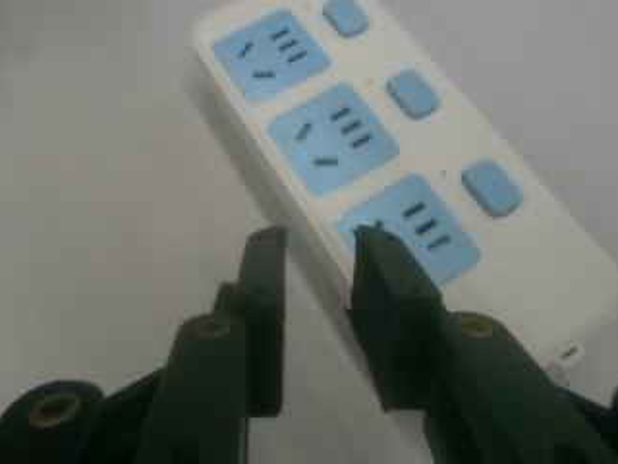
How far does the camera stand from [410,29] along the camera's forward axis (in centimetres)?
19.6

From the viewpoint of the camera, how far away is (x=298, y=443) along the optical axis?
14.0cm

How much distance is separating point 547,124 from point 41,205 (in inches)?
8.37

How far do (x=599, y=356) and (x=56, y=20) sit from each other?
0.272m

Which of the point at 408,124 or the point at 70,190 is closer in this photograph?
the point at 408,124

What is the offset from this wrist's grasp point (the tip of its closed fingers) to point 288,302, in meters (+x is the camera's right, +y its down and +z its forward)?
(-0.009, 0.019, 0.041)

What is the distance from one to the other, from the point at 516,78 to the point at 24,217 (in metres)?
0.217

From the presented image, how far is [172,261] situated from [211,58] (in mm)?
78

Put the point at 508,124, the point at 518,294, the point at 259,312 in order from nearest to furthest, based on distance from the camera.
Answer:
the point at 259,312, the point at 518,294, the point at 508,124

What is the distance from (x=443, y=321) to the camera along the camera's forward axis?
0.241 feet

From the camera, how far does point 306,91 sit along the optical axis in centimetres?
14.9

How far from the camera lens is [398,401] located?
79 millimetres

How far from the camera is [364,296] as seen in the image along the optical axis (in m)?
0.092

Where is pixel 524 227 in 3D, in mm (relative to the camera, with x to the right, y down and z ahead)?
(66, -1, 133)

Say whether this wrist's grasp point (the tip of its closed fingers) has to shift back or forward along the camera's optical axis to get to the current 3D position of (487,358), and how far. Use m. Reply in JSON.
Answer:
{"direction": "back", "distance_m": 0.049}

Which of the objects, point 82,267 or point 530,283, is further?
point 82,267

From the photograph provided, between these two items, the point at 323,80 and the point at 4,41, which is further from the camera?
the point at 4,41

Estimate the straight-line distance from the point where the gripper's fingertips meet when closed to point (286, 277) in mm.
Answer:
46

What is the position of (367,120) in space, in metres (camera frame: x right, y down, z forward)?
(0.020, -0.038, 0.145)

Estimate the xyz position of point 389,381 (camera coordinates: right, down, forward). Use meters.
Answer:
(0.015, 0.028, 0.079)

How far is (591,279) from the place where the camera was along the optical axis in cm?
12.8

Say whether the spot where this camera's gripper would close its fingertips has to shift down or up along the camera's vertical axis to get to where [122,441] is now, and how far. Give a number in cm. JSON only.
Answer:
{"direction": "down", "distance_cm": 2.4}

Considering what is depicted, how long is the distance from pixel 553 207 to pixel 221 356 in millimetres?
118

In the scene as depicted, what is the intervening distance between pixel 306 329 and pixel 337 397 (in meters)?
0.025

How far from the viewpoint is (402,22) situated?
197 millimetres

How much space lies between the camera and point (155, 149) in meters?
0.175

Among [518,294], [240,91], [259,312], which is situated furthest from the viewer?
[240,91]
